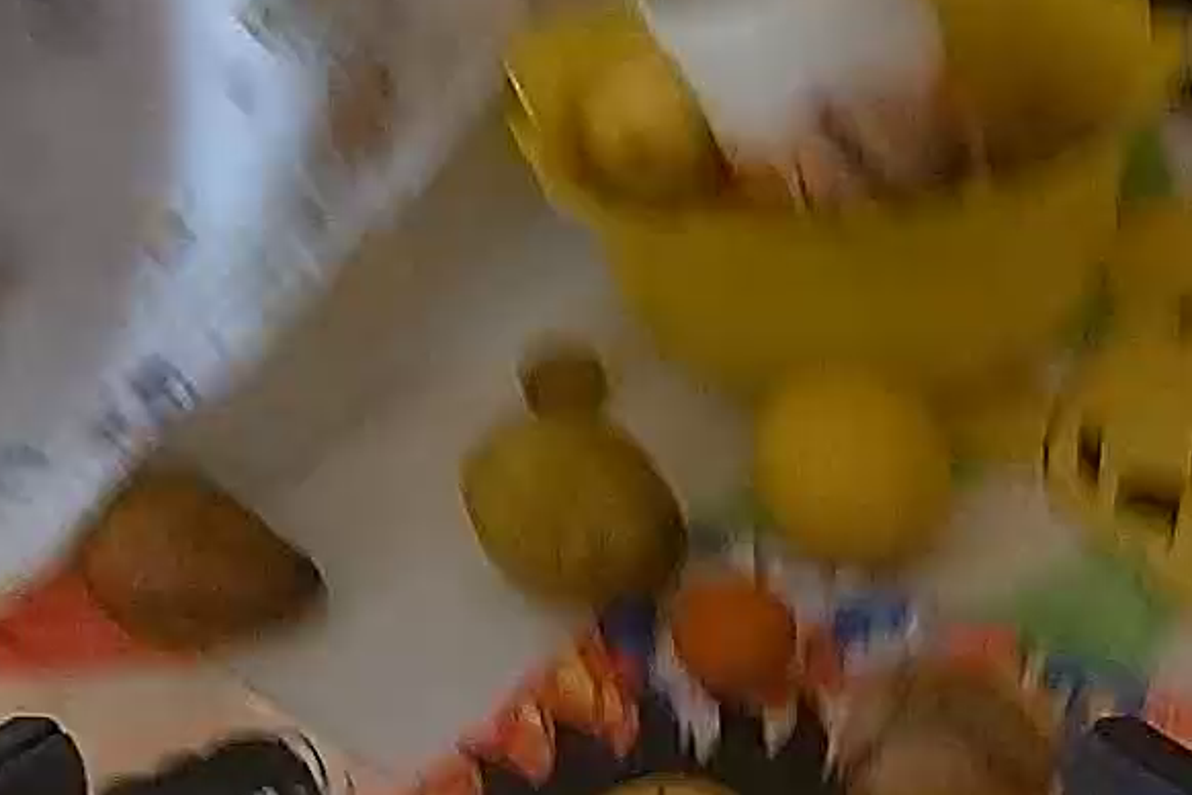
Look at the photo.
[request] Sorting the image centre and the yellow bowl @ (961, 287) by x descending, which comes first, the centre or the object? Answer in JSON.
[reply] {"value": "the object"}
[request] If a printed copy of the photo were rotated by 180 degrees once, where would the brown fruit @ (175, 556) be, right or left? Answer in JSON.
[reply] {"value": "right"}
